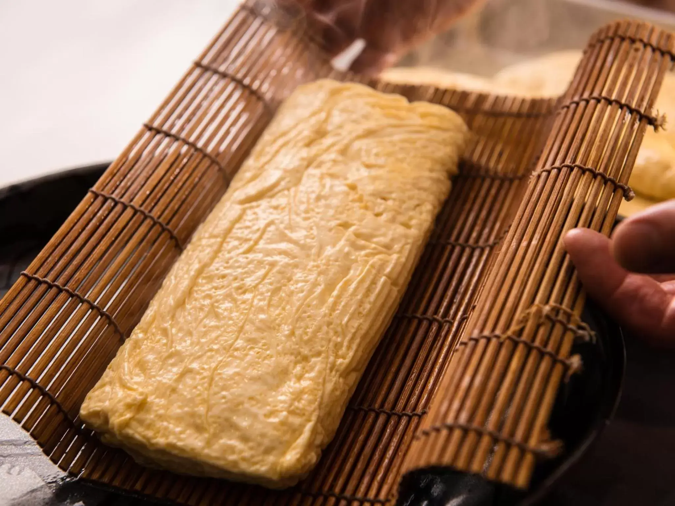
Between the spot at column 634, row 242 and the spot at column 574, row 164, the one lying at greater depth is the spot at column 574, row 164.
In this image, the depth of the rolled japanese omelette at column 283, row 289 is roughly 34.2 centimetres.
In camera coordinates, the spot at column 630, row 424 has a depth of 34.3 centimetres.
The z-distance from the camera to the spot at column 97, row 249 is 35.3 centimetres.
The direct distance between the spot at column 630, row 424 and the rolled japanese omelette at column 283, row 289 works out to 14.0 centimetres.
